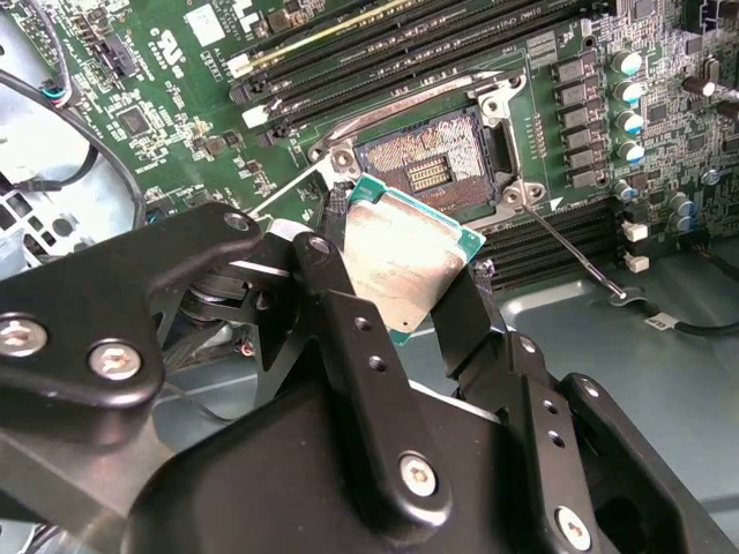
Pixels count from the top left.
the spot at pixel x=689, y=342 distance to camera: 20.9 centimeters.
straight-line distance the spot at pixel x=713, y=188 to the cpu at x=404, y=247: 18.1 centimeters.
depth to the spot at pixel x=713, y=188: 22.5 centimeters.
farthest of the spot at pixel x=183, y=298 and the cpu at x=404, y=247: The cpu at x=404, y=247.
depth margin the spot at pixel x=193, y=409 over the spot at pixel x=368, y=523: 23.2 centimeters.
the spot at pixel x=331, y=259 distance from lens: 11.2 centimeters.
